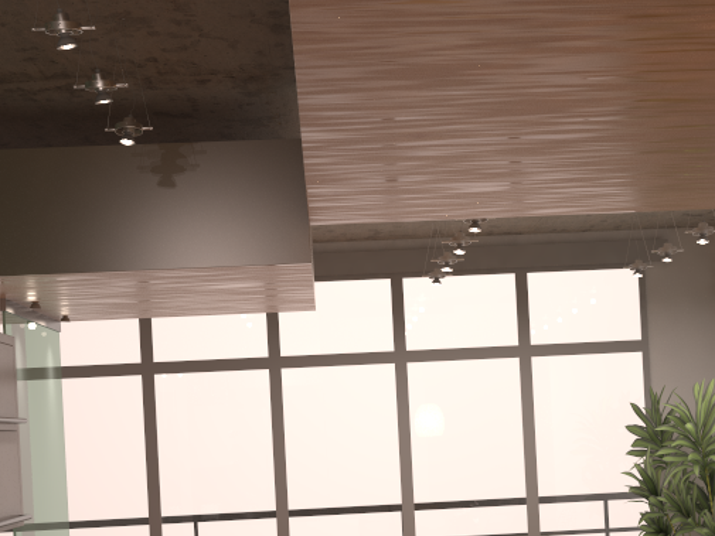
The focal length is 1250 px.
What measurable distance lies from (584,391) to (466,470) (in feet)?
3.82

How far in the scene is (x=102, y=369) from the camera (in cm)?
1007

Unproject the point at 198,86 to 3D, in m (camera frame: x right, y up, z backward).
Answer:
(-0.70, 0.79, -5.71)

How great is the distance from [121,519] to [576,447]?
374cm

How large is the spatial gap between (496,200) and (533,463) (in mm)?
5090

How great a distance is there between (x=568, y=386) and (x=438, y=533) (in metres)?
1.61

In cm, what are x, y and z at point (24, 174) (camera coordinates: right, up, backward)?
(-150, 41, -581)

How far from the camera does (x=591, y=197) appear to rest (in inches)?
213

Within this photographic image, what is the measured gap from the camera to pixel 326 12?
297cm

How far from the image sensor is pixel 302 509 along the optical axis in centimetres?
996

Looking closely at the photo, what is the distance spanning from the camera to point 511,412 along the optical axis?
10.1 meters

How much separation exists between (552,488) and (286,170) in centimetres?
512

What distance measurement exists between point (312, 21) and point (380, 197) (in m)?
2.21

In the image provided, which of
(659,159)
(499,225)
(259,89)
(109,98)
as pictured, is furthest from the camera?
(499,225)

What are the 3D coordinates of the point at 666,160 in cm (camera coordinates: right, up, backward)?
(116, 40, -474)

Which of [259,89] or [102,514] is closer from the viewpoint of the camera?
[259,89]

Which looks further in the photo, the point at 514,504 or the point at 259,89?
the point at 514,504

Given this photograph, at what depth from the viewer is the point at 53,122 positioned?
6.20m

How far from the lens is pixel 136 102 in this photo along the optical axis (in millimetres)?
5915

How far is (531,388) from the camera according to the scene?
10127 millimetres

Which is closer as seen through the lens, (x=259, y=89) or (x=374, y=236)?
(x=259, y=89)

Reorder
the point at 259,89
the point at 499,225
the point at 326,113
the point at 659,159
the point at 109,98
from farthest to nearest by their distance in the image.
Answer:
the point at 499,225, the point at 259,89, the point at 659,159, the point at 109,98, the point at 326,113

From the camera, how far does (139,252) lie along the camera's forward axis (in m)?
5.77
